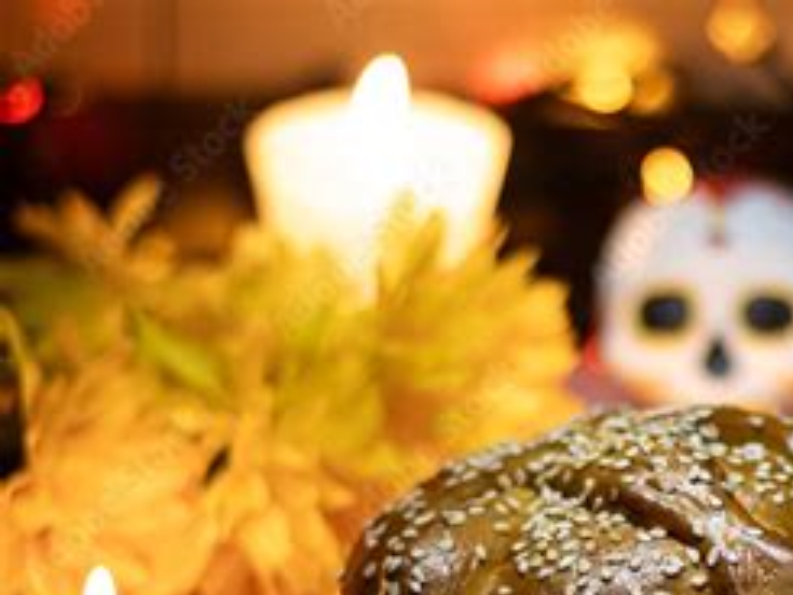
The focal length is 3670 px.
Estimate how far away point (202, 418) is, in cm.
82.7
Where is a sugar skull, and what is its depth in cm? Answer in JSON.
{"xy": [726, 299], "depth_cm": 90.9}
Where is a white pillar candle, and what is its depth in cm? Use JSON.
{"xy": [377, 166], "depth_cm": 90.1}
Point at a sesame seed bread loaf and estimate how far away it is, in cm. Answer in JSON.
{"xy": [587, 590], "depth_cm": 72.5}
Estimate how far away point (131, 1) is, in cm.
102.8
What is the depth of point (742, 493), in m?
0.74
